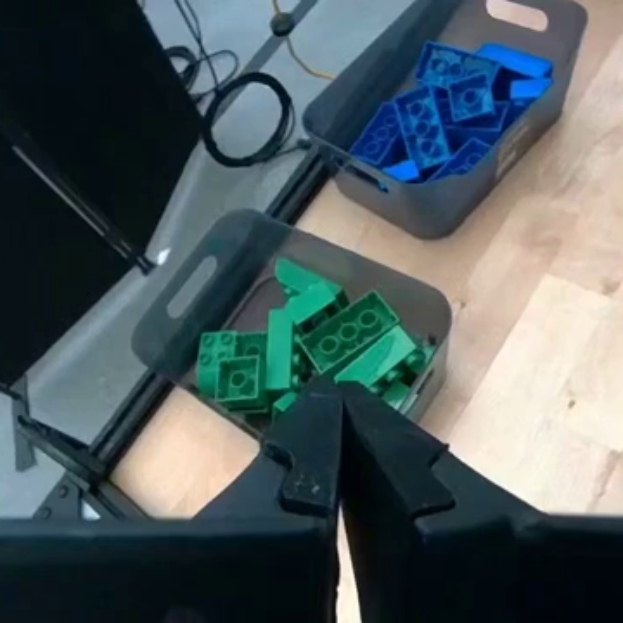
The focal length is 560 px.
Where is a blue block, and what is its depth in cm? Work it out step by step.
Position in the image: (416, 104)
Edges: (412, 91), (433, 166)
Span in the image = sqrt((433 - 412)^2 + (166 - 91)^2) = 78 px
Physical span ≈ 6.6 cm
Depth = focal length * physical span / span in the image = 560 * 6.6 / 78 = 47.4 cm
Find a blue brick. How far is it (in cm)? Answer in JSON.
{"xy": [374, 147], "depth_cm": 48.0}
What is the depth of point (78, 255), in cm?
153.9
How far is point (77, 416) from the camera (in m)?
1.532
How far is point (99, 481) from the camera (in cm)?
43.2
